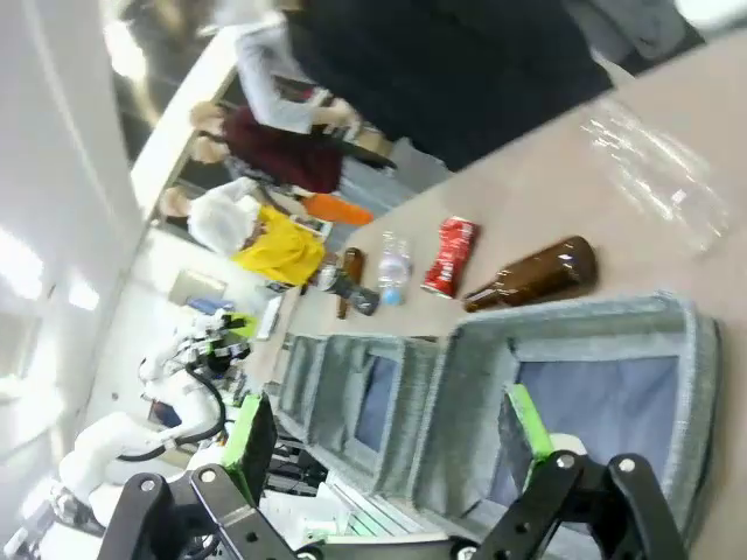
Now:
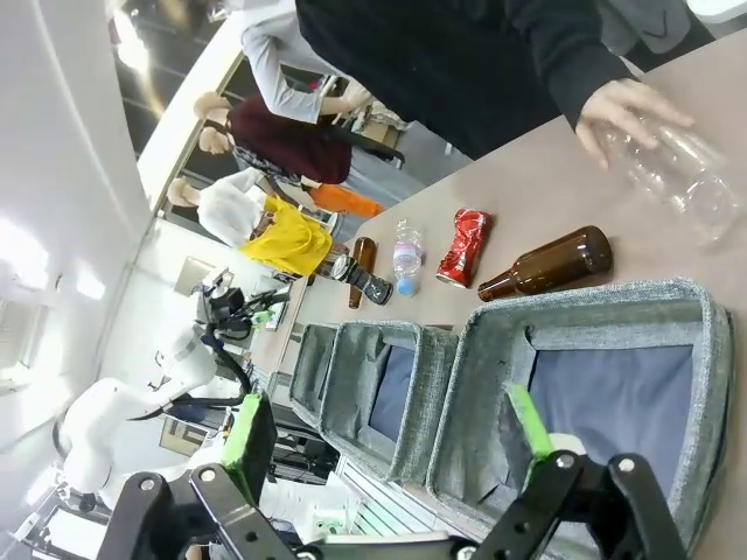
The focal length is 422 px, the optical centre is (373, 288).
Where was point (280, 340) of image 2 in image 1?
[273, 349]
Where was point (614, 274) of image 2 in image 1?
[598, 285]
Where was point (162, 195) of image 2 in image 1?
[157, 204]
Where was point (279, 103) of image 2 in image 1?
[272, 113]
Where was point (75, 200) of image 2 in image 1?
[68, 209]
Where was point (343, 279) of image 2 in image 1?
[331, 290]
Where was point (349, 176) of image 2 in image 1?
[341, 185]
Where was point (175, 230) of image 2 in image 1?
[169, 239]
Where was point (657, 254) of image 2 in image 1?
[643, 264]
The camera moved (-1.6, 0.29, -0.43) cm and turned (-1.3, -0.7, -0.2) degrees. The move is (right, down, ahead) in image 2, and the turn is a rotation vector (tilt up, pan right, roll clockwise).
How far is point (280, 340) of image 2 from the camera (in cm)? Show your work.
Same point in image 1: (273, 349)
Lens distortion: small
With the camera's turn undone = (273, 349) rotated by (1.3, 0.7, 0.2) degrees = (279, 339)
Parallax in x = 279 - 280 = -1 px, too small to triangulate
Depth ~ 249.5 cm
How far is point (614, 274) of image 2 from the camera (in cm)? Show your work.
Same point in image 1: (598, 285)
Lens distortion: too large to triangulate
Depth ~ 39.9 cm
